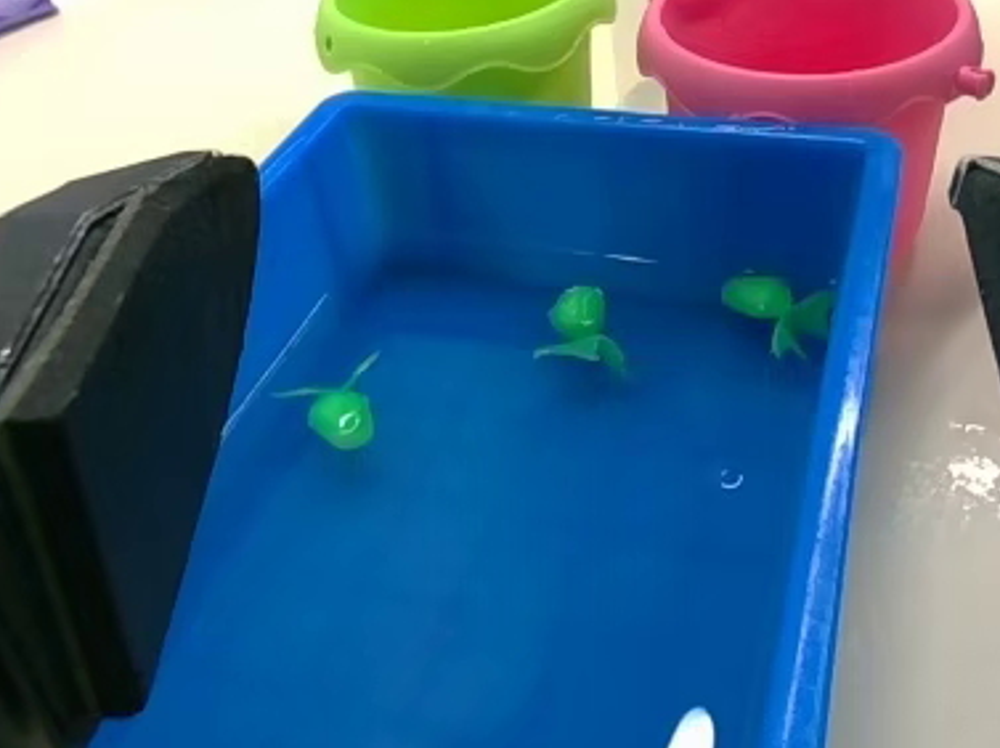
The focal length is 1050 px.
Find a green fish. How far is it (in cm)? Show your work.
Pixel: (749, 295)
Endpoints: (777, 279), (777, 356)
Size in the image = 356 - 279 = 77 px
Real size ≈ 2.5 cm
Depth = focal length · real size / size in the image = 1050 · 2.5 / 77 = 34.1 cm
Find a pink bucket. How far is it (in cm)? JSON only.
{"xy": [812, 33], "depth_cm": 40.8}
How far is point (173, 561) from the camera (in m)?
0.07
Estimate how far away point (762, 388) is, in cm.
32.5
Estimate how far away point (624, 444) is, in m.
0.31
